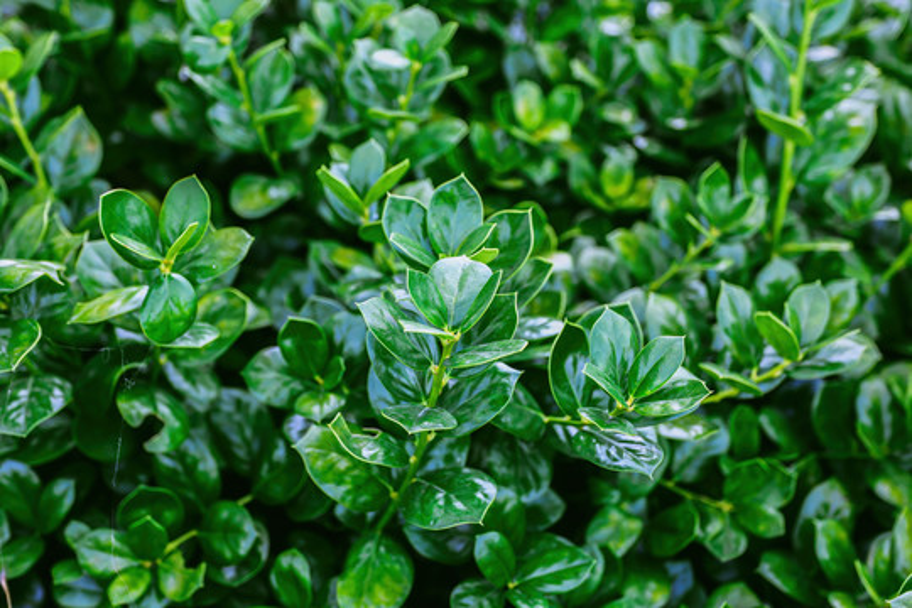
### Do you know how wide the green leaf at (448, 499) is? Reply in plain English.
I'd put it at 1.0 inches.

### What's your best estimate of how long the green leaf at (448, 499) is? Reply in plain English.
Probably 1.6 inches.

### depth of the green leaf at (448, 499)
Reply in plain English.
Looks like 22.3 inches.

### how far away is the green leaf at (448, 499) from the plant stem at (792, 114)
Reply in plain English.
About 12.0 inches apart.

